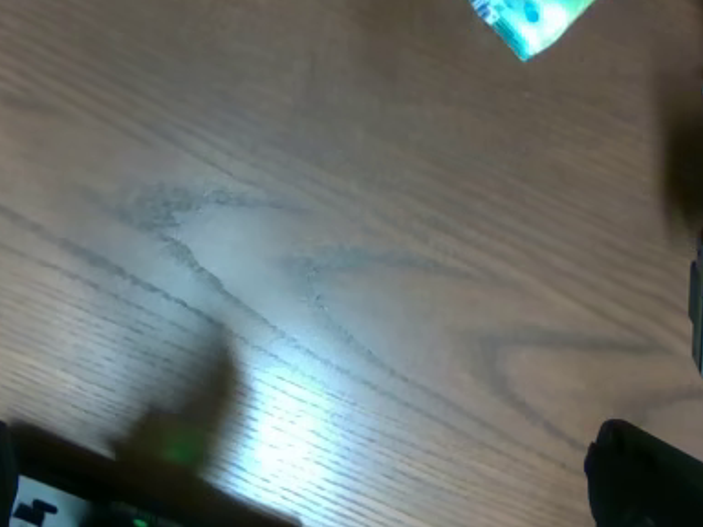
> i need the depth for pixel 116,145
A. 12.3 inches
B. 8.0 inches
A
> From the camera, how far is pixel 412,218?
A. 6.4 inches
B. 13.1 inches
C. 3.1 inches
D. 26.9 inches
B
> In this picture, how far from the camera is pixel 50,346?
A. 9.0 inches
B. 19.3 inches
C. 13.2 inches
C
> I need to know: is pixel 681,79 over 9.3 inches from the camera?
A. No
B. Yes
B
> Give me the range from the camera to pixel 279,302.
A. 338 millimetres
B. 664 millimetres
A
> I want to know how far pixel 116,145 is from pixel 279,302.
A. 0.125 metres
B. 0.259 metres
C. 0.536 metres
A
